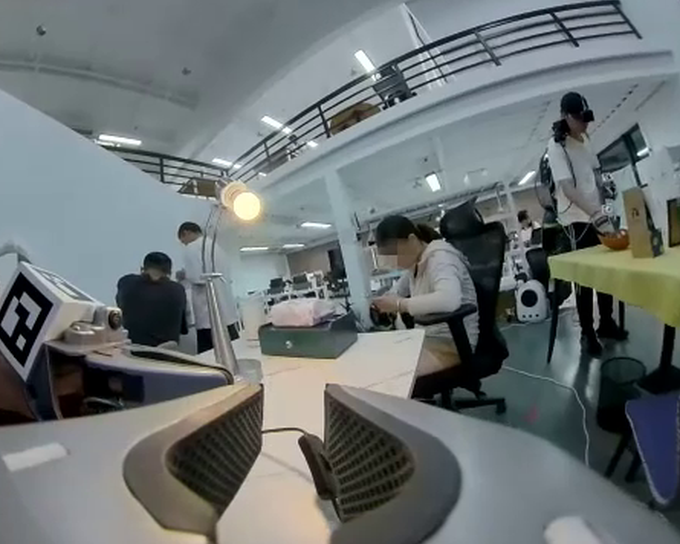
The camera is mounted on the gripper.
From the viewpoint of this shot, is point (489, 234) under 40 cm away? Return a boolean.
false
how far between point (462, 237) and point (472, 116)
approx. 2327 mm
